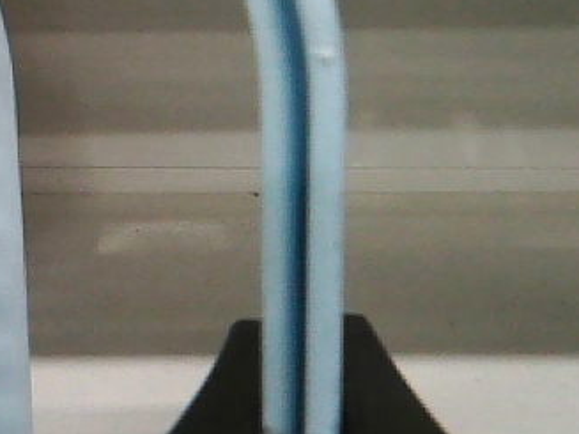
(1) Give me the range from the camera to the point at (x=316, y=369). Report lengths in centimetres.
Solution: 9.2
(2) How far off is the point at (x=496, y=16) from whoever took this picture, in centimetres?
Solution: 58.3
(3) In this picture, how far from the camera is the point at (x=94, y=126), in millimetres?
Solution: 678
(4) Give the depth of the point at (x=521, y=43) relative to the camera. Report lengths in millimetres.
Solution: 600
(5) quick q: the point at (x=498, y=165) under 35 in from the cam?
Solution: yes
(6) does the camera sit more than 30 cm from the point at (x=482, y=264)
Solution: yes
